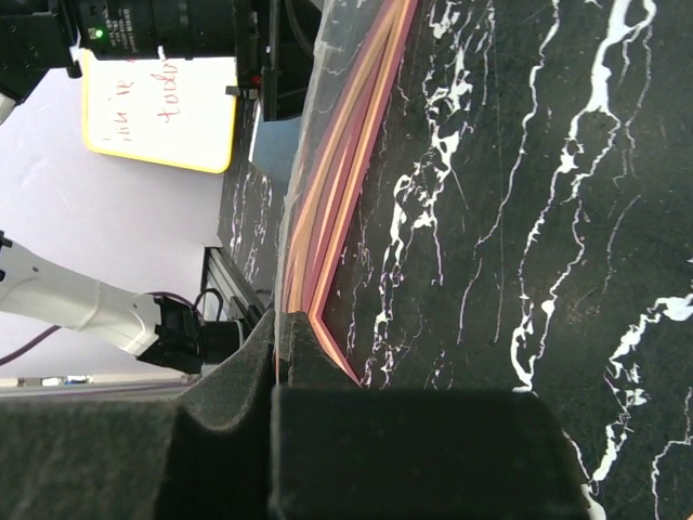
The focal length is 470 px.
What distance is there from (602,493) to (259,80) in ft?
1.091

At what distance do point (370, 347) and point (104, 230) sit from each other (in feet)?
2.181

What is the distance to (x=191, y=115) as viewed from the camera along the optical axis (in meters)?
0.720

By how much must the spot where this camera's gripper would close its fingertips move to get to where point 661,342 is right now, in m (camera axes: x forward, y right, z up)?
(0.043, 0.142, -0.013)

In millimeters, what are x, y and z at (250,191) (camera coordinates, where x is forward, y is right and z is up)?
(690, -144, 102)

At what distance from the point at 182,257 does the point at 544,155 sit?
2.605ft

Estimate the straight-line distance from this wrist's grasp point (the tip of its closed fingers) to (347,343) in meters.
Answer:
0.268

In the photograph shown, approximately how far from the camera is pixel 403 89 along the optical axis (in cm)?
35.4

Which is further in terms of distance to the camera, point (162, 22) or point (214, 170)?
point (214, 170)

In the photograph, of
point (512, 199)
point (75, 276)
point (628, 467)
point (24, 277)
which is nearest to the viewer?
point (628, 467)

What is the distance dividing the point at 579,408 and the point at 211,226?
801mm

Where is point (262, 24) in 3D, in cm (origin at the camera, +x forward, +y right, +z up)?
(33.6, -6.1, 17.1)

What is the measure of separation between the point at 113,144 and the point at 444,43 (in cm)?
64.4

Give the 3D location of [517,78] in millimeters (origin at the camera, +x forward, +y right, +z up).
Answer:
(261, 91, 98)

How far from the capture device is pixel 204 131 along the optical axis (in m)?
0.724

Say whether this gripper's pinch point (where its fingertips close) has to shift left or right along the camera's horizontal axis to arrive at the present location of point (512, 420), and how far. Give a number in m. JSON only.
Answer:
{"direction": "right", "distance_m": 0.032}

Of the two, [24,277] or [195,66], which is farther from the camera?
[195,66]

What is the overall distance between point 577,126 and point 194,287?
2.750 feet

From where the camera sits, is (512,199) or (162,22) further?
(162,22)

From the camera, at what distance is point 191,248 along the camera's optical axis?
91.2cm

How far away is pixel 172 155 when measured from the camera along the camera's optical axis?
0.744 metres

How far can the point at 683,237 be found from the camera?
18.6 cm

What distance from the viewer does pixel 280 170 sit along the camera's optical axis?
564 millimetres

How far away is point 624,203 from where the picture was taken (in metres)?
0.206

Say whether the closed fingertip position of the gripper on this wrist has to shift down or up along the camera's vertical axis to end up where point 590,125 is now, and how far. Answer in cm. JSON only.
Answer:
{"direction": "up", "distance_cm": 8.0}

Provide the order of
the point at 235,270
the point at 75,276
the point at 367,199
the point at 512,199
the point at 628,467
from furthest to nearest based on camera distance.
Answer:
the point at 235,270, the point at 75,276, the point at 367,199, the point at 512,199, the point at 628,467

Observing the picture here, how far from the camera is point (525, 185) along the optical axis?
0.252 m
